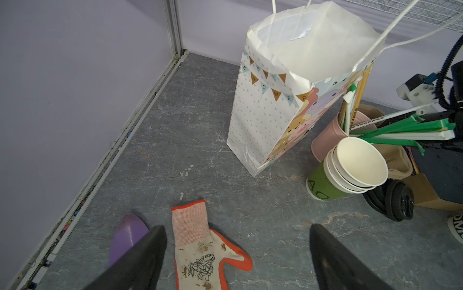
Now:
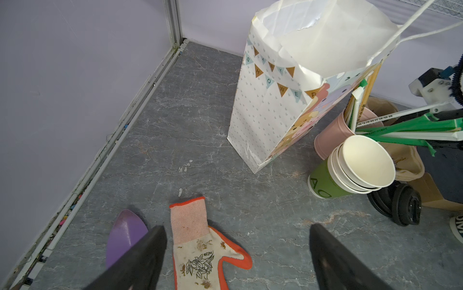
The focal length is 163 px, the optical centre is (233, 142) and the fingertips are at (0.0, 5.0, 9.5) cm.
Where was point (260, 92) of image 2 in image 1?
[256, 97]
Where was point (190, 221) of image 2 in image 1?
[191, 224]
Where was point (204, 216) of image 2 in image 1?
[205, 219]
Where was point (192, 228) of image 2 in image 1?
[193, 230]
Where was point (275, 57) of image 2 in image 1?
[268, 65]
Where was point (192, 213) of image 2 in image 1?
[193, 216]
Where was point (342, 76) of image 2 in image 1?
[329, 80]
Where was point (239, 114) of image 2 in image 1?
[237, 119]
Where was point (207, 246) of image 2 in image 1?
[208, 248]
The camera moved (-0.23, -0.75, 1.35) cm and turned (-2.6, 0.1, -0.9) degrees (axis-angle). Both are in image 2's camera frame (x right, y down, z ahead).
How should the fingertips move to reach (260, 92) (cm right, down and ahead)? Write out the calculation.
Match in image 1: (256, 97)
Lens distortion: small
With the camera's turn undone = (256, 97) rotated by (2.6, -0.1, 0.9) degrees = (257, 89)
Shift in x = 257 - 260 = -3 px, too small to triangulate
Depth by eye: about 23.6 cm
Right of the camera: about 3.9 cm
Down from the camera: about -6.9 cm
Offset = (right, down, depth) - fingertips = (3.9, -6.9, 23.6) - (0.0, 5.0, 9.5) = (3.9, -11.9, 14.1) cm
Between the fingers? no
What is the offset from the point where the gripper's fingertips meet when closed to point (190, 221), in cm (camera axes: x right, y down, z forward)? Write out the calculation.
Match in image 1: (191, 224)
Lens distortion: small
With the camera's turn undone = (191, 224) rotated by (2.6, -0.1, 0.9) degrees = (190, 214)
Shift in y = 214 - 221 = -7 px, too small to triangulate
Depth by eye: about 30.5 cm
Right of the camera: about -8.0 cm
Down from the camera: about 13.8 cm
Offset = (right, down, depth) - fingertips = (-8.0, 13.8, 30.5) - (0.0, 5.0, 9.5) = (-8.0, 8.8, 21.0) cm
Between the fingers? no
